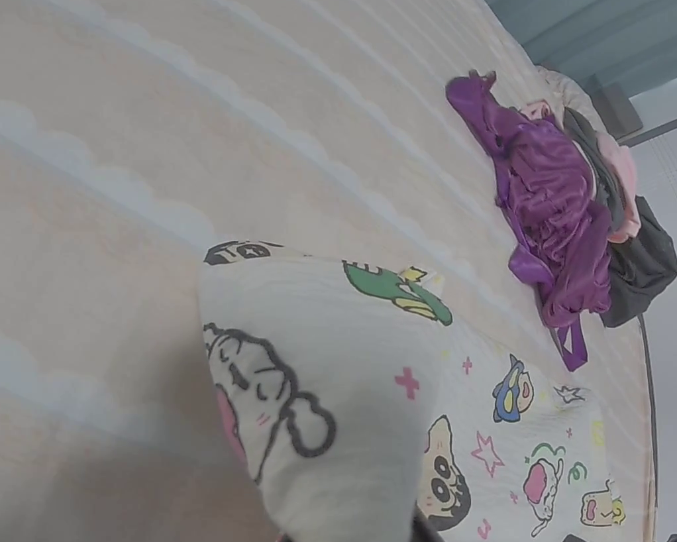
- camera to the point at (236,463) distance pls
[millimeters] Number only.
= 112
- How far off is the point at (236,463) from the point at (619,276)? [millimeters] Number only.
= 615
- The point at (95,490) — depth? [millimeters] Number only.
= 82
